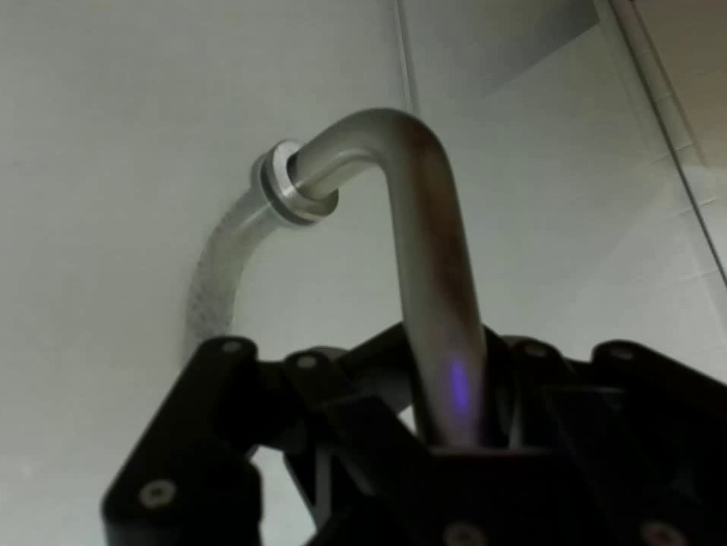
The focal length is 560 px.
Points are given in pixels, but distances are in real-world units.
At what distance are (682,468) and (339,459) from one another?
66mm

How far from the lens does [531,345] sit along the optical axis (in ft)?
0.441

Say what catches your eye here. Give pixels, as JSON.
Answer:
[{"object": "handle bar", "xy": [430, 204]}]

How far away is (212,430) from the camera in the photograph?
9.8 centimetres

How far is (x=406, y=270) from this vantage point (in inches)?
5.51

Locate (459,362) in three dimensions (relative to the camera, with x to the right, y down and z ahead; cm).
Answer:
(2.1, 2.0, 12.6)

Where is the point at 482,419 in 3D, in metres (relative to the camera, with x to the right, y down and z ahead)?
(0.026, 0.032, 0.124)

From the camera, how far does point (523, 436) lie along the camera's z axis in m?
0.113

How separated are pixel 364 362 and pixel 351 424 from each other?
0.035m

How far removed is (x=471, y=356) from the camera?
12.8 cm

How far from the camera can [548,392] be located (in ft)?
0.349

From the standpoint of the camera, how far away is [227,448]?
0.306 feet

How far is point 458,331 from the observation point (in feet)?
0.425

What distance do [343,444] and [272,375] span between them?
0.033 m
